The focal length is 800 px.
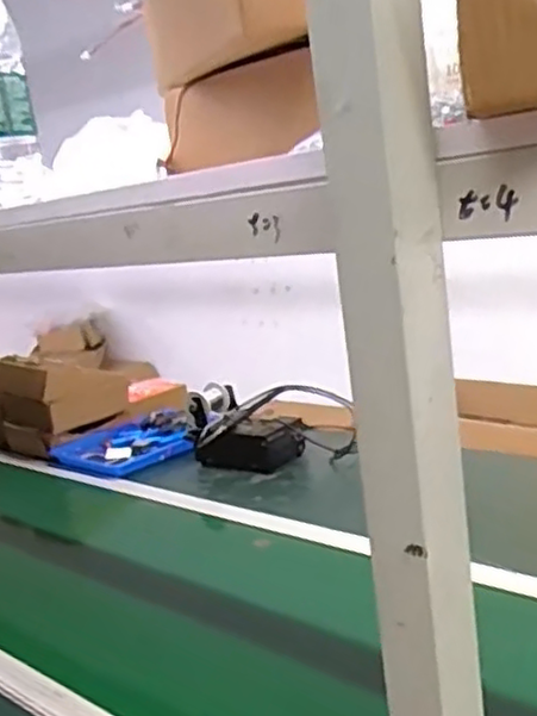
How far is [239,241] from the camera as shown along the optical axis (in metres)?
0.500

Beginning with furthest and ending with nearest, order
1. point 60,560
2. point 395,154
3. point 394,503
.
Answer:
point 60,560 → point 394,503 → point 395,154

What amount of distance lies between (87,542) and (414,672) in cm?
145.7

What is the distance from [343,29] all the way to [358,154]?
5.5 centimetres

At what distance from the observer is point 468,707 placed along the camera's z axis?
449 millimetres

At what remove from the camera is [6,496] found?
1.816m

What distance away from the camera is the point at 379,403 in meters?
0.409

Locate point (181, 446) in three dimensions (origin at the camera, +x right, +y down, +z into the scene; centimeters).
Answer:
(-17.6, 18.0, 163.1)

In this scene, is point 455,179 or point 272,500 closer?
point 455,179

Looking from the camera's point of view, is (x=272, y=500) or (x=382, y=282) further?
(x=272, y=500)

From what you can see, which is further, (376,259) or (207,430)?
(207,430)

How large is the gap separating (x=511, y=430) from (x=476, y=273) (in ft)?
1.696

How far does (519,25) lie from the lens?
33.2cm

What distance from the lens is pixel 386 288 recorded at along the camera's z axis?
0.388 m

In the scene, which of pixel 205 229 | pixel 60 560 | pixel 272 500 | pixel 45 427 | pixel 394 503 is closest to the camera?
pixel 394 503

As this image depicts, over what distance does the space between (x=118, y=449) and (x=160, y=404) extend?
23.8 centimetres

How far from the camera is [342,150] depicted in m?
0.387

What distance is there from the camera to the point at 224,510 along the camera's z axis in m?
1.500

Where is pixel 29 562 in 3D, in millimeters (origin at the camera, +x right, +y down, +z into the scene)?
(-568, 488, 1917)

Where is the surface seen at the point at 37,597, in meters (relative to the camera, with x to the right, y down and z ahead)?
(-0.569, 0.592, 1.987)

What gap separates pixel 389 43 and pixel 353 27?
0.019 m

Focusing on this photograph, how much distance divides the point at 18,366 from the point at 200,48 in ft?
4.213

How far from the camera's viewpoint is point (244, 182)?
49.0 centimetres
